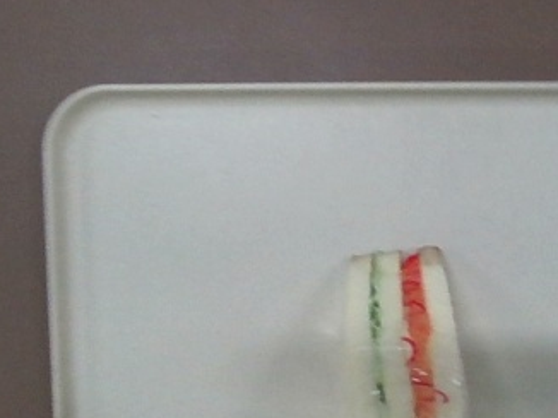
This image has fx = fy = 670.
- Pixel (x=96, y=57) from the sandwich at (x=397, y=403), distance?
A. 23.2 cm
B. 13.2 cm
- A
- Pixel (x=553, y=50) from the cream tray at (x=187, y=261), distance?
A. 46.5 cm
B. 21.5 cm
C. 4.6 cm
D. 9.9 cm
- B
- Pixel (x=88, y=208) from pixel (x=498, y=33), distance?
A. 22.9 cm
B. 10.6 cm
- A
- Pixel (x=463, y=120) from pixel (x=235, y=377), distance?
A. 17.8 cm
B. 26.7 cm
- A
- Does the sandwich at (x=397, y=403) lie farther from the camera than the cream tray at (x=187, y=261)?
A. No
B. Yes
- A
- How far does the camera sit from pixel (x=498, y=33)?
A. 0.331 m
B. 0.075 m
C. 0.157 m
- A
